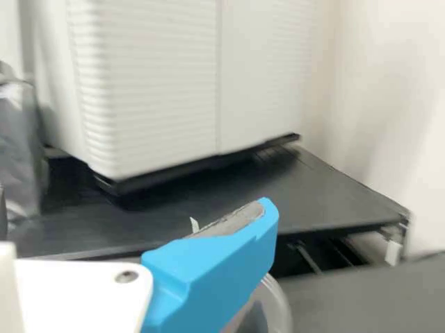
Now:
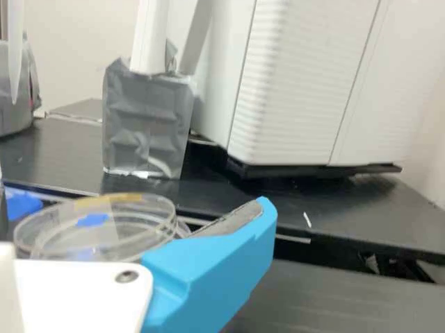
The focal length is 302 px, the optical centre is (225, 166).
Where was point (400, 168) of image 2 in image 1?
[299, 136]
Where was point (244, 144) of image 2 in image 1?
[104, 157]
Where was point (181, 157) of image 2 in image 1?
[29, 189]
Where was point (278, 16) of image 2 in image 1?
out of view
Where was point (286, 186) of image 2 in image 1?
[179, 188]
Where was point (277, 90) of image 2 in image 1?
[123, 85]
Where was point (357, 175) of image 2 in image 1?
[259, 153]
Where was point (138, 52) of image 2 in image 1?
out of view
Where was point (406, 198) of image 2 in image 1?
[305, 168]
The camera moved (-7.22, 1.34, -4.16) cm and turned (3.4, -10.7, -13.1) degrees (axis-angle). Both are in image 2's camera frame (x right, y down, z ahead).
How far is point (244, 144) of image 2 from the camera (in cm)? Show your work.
Match in image 1: (104, 157)
Lens distortion: small
Corrected for the turn = (104, 157) rotated by (-3.4, 10.7, 13.1) degrees = (168, 155)
Disparity in x = 168 − 244 = -76 px
Pixels from centre = 168 − 225 = -57 px
Depth = (focal length × move right − pixels from centre × move ahead) / disparity = (302 × (-7.22) − (-57) × (-4.16)) / (-76) = (-2180.44 − 237.12) / (-76) = -2417.56 / (-76) = 31.8 cm
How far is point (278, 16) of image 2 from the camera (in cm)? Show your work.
Match in image 1: out of view, so can't triangulate
Depth ≈ 27.8 cm
